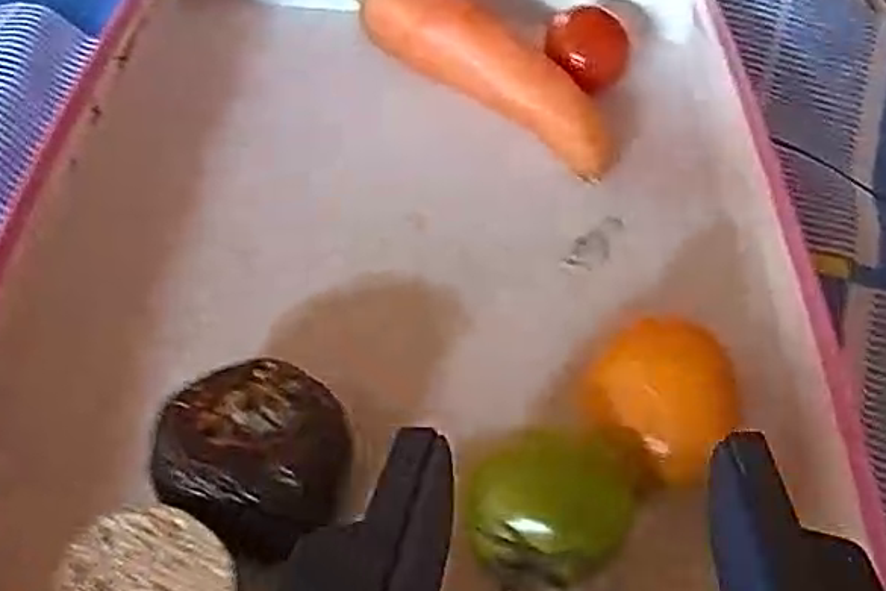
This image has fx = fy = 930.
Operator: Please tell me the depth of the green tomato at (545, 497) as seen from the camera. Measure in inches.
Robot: 6.5 inches
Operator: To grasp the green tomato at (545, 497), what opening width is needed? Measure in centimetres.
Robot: 3.3 centimetres
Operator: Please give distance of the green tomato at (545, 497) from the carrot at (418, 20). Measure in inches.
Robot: 6.5 inches
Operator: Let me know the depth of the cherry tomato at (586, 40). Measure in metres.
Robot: 0.290 metres
